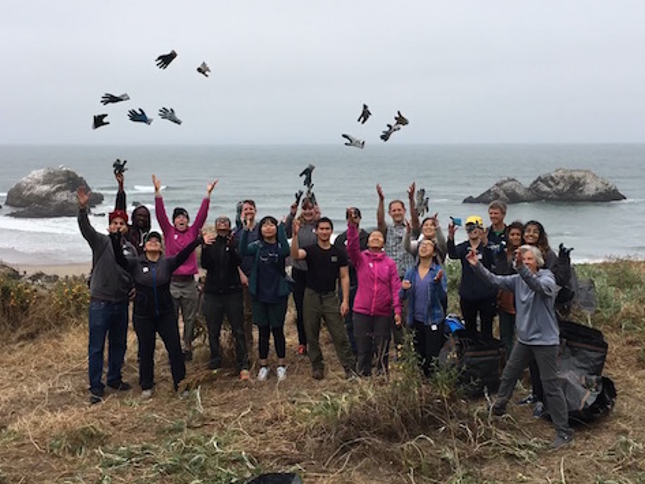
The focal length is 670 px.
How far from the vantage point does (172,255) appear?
695 cm

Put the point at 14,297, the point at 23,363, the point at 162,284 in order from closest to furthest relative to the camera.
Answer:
1. the point at 162,284
2. the point at 23,363
3. the point at 14,297

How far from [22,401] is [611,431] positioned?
529 centimetres

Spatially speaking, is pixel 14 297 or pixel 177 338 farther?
pixel 14 297

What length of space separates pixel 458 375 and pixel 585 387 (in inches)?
43.3

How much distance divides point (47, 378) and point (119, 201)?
2.06 m

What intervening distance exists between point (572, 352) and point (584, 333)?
21 centimetres

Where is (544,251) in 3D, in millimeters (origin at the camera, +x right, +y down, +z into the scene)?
(1973, 85, 5921)

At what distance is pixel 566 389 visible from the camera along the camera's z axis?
5.50 meters

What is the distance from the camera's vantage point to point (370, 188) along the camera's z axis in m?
65.8

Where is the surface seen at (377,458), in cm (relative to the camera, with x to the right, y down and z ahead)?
(39, 156, 483)

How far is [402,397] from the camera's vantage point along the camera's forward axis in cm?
509

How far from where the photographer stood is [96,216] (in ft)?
140

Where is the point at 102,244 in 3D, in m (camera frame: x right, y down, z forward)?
(-2.01, 0.03, 6.23)

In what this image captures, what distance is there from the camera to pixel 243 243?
6.52m

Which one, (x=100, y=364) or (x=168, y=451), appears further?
(x=100, y=364)

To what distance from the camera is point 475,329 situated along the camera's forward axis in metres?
6.48

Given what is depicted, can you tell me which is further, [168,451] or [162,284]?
[162,284]

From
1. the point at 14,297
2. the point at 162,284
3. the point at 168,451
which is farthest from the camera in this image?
the point at 14,297

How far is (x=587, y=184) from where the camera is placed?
52.1 metres

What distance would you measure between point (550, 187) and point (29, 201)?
39.1m

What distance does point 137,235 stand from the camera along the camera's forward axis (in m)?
6.98

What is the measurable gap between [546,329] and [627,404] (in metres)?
1.43
